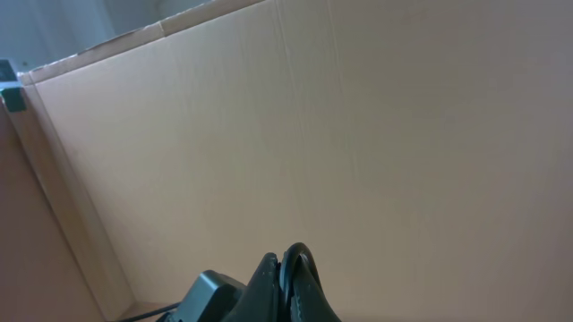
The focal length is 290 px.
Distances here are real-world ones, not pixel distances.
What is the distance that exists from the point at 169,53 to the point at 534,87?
67.6cm

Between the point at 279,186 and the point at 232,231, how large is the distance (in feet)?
0.656

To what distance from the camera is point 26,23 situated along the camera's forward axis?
179.1 cm

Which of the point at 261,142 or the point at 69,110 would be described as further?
the point at 69,110

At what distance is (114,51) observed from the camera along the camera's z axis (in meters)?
0.688

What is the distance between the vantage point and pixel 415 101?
49.9 centimetres

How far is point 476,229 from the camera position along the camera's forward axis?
53.6 cm

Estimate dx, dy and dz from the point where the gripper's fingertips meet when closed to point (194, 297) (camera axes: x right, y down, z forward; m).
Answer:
(-0.079, 0.088, 0.163)

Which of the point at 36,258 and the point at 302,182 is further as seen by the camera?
the point at 36,258

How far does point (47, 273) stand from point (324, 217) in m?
0.769

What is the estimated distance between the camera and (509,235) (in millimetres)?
519

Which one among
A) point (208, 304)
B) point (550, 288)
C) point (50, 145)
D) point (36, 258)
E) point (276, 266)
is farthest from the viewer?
point (50, 145)

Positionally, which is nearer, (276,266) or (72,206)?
(276,266)

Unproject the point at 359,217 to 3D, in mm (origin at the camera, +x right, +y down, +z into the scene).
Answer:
(160, 121, 611)

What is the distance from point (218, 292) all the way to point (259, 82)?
434 mm

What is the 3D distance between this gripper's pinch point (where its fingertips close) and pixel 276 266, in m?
0.016

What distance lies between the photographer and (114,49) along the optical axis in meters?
0.686

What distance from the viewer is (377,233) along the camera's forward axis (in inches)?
24.01

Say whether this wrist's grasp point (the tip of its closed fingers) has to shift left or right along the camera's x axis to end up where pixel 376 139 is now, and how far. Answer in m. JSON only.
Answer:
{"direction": "right", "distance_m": 0.174}

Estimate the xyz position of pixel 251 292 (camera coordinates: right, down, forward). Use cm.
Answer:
(-0.7, 3.0, 6.6)

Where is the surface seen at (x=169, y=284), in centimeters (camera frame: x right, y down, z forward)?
(-36.0, 39.5, 91.3)

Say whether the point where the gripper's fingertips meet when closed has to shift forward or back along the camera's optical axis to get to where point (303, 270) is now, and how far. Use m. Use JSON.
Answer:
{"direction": "back", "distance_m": 0.018}

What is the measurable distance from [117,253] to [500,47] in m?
1.126

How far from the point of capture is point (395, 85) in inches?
19.74

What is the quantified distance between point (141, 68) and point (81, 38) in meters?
1.414

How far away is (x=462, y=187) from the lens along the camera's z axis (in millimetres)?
520

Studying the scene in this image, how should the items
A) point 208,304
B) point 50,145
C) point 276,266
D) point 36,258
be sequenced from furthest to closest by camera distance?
point 50,145
point 36,258
point 208,304
point 276,266
